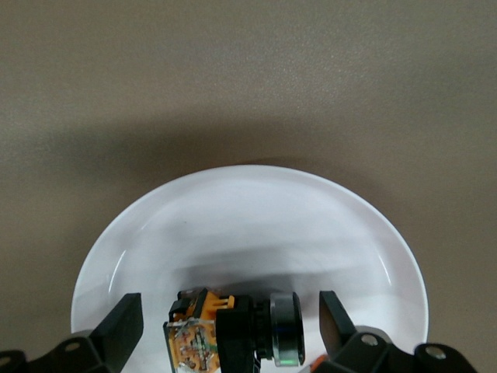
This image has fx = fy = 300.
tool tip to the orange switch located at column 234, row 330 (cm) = 2.0
